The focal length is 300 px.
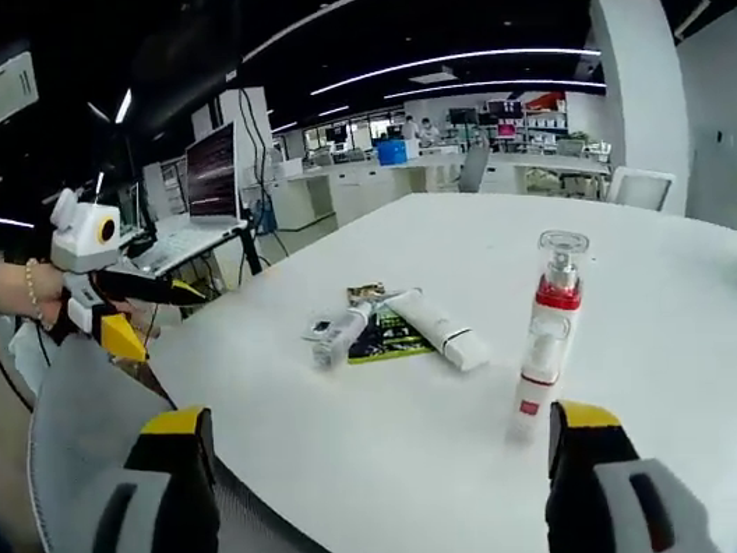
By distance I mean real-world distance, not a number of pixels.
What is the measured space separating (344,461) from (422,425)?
8.1cm

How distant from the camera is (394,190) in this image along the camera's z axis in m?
2.767

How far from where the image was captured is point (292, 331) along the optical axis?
0.437 m

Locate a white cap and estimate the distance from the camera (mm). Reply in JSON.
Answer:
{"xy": [533, 390], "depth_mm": 173}

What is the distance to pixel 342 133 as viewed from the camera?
5.176 metres

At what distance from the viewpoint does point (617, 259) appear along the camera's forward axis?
17.24 inches

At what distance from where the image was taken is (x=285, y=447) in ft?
0.805

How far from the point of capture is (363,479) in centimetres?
20.4

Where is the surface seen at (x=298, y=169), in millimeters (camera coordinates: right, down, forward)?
(-961, -1444, 3719)

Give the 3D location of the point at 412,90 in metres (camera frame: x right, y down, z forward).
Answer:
(0.848, -3.768, 5.023)

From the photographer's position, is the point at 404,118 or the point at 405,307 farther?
the point at 404,118

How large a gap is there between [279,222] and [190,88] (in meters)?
3.693

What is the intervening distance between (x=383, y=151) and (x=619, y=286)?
9.061ft

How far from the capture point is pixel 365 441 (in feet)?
0.794

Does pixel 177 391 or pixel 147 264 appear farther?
pixel 147 264

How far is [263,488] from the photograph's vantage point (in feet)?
0.661

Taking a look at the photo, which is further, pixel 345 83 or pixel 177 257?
pixel 345 83

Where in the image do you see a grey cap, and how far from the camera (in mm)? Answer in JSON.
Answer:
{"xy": [332, 333], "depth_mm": 362}

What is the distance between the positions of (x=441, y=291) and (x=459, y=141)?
546.5cm
